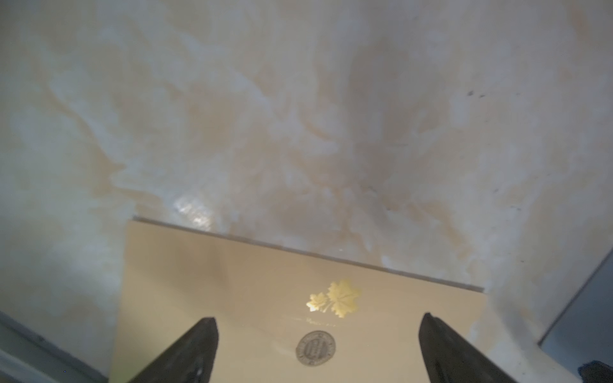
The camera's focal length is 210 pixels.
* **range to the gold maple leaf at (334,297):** 131 millimetres
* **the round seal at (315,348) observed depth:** 136 millimetres
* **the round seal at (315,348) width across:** 26 millimetres
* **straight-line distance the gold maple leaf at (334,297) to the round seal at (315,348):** 34 millimetres
